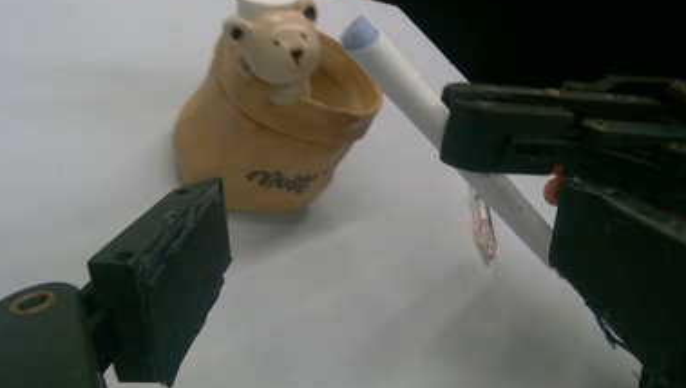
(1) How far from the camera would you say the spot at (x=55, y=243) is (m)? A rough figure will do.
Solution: Looks like 0.15 metres.
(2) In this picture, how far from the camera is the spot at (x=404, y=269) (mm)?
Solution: 238 millimetres from the camera.
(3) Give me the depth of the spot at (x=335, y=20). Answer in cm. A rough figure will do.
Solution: That's 43 centimetres.
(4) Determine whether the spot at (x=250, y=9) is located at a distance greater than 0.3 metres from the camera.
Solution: Nope
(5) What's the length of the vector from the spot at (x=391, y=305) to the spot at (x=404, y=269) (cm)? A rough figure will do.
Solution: Around 3 centimetres, point to point.
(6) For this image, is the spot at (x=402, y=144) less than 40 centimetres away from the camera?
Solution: Yep
